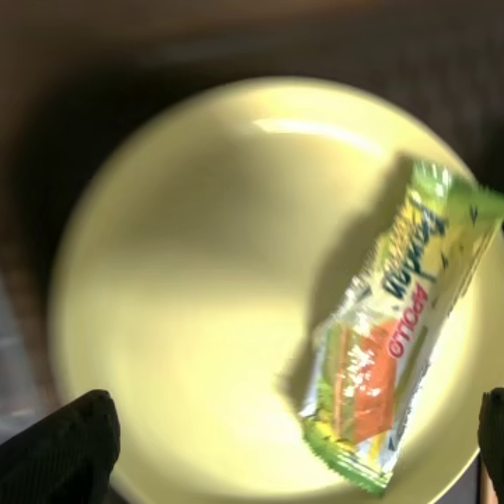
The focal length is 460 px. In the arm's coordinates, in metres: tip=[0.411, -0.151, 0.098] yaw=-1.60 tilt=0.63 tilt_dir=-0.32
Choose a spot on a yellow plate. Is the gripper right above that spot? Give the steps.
Yellow plate: pixel (241, 200)
Going straight down, the gripper lands at: (244, 366)
Error right in the picture ≈ -0.003 m
Error up in the picture ≈ 0.071 m
Picture right, in the arm's axes = (cos(yaw), sin(yaw)) = (cos(-1.60), sin(-1.60)) = (-0.029, -1.000)
Picture up, in the arm's axes = (-sin(yaw), cos(yaw)) = (1.000, -0.029)
Move = error right * picture right + error up * picture up = -0.003 * (-0.029, -1.000) + 0.071 * (1.000, -0.029) = (0.071, 0.001) m
Goal = tip + move = (0.411, -0.151) + (0.071, 0.001) = (0.482, -0.150) m
Length of the move = sqrt(0.071^2 + 0.001^2) = 0.071 m
Lined up (within 0.02 m)? 0.071 >= 0.02, so no
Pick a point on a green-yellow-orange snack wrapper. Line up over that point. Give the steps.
Green-yellow-orange snack wrapper: pixel (374, 338)
Going straight down, the gripper lands at: (244, 366)
Error right in the picture ≈ 0.055 m
Error up in the picture ≈ 0.013 m
Picture right, in the arm's axes = (cos(yaw), sin(yaw)) = (cos(-1.60), sin(-1.60)) = (-0.029, -1.000)
Picture up, in the arm's axes = (-sin(yaw), cos(yaw)) = (1.000, -0.029)
Move = error right * picture right + error up * picture up = 0.055 * (-0.029, -1.000) + 0.013 * (1.000, -0.029) = (0.011, -0.055) m
Goal = tip + move = (0.411, -0.151) + (0.011, -0.055) = (0.422, -0.206) m
Length of the move = sqrt(0.011^2 + (-0.055)^2) = 0.056 m
Lined up to begin with (within 0.02 m)? 0.056 >= 0.02, so no
